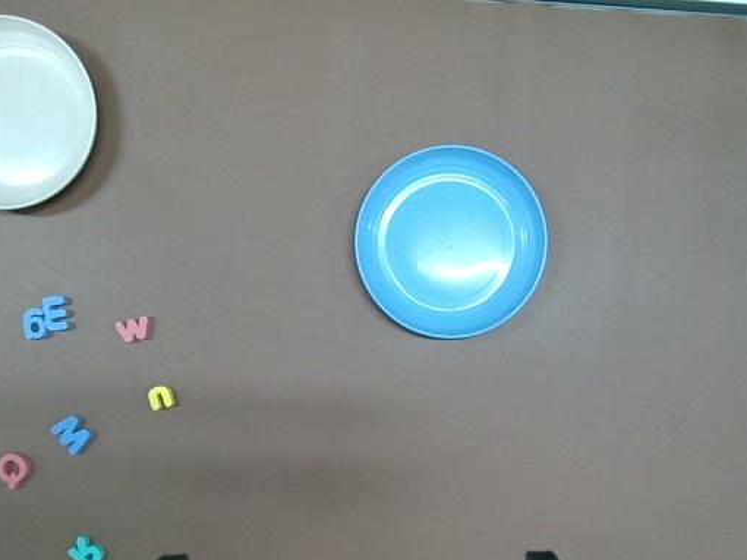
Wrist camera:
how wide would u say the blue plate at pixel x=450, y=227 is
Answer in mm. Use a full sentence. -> The real-world width of the blue plate at pixel x=450, y=227 is close to 199 millimeters.
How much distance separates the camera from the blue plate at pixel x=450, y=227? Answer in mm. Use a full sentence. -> The blue plate at pixel x=450, y=227 has a depth from the camera of 601 millimeters.
